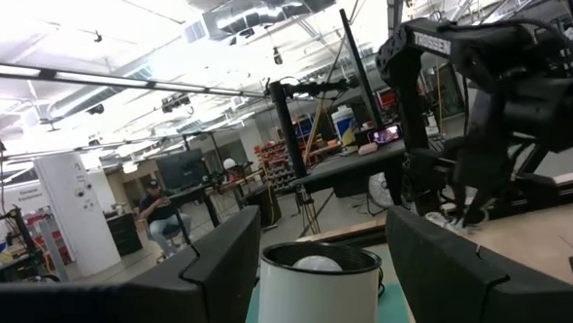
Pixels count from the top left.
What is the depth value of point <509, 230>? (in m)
0.595 m, roughly.

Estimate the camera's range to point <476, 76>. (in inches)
About 15.2 in from the camera.

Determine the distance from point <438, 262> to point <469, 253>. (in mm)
~7 mm

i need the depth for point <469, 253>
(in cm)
The camera is 6.9 cm from point <469, 253>.

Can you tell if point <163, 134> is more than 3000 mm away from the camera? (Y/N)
Y

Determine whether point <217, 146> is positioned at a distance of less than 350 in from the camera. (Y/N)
Y

